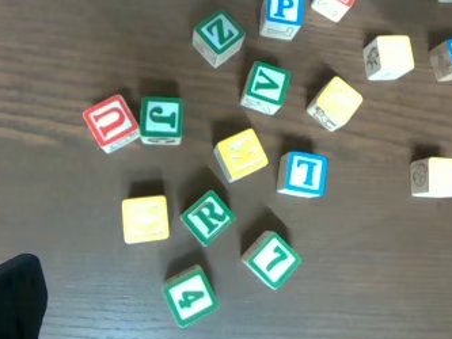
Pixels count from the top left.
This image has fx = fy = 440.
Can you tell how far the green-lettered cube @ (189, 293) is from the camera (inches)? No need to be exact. Approximately 12 inches.
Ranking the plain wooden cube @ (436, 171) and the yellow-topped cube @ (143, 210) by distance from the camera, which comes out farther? I think the plain wooden cube.
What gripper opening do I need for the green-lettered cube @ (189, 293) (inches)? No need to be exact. About 1 inch across.
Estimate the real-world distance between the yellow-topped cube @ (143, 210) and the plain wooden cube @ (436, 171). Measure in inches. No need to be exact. About 9 inches apart.
